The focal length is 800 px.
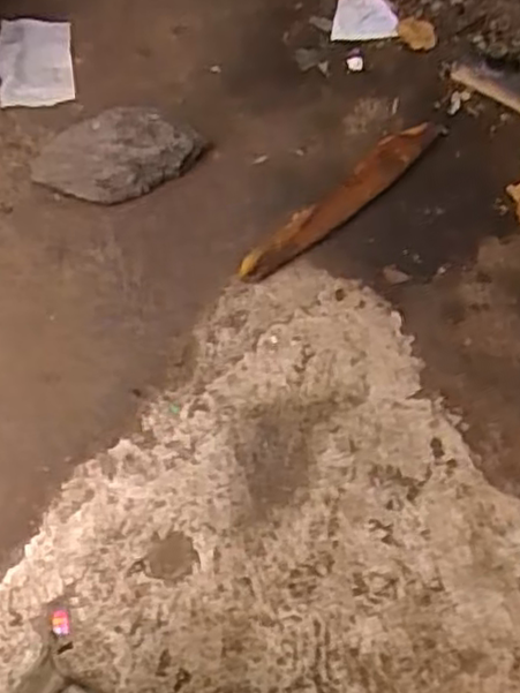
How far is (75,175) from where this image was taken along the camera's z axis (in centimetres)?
131.1

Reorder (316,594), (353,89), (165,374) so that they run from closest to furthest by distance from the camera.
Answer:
(316,594) → (165,374) → (353,89)

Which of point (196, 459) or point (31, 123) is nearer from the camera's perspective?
point (196, 459)

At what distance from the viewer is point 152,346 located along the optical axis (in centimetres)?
126.5

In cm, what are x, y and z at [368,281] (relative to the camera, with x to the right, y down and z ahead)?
(17.3, -10.1, 129.0)

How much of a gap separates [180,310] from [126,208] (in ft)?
0.668

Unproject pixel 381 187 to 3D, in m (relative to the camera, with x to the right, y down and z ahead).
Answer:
(0.200, -0.260, 1.348)

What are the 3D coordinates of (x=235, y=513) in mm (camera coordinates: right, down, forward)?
(-36, 248, 1171)

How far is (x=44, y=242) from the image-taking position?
4.279 feet

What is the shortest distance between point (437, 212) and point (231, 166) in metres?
0.351

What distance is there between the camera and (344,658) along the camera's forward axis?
109.6 cm

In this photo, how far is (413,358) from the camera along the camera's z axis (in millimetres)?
1252

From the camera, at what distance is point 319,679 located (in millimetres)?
1084

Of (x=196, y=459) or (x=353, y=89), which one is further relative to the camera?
(x=353, y=89)

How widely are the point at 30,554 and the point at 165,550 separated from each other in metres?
0.193

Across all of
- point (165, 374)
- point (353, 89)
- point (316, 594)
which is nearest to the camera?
point (316, 594)

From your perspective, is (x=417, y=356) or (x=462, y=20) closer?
(x=417, y=356)

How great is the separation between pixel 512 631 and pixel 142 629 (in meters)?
0.523

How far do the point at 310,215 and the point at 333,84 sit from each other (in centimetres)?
26.0

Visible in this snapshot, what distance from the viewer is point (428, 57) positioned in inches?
57.13

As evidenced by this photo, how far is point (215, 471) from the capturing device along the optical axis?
1.193 meters

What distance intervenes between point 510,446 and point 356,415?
0.233 meters

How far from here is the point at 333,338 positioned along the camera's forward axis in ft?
4.136
